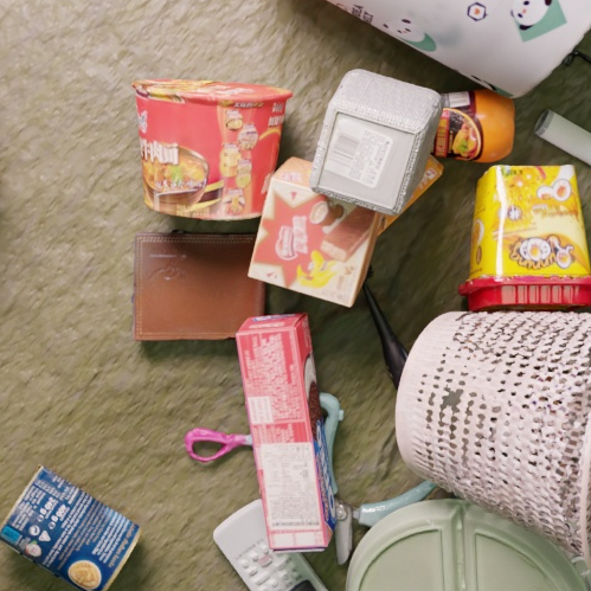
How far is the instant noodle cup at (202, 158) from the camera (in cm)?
94.2
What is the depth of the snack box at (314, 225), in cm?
93.5
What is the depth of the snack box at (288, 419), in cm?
96.8
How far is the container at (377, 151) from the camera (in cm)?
88.5
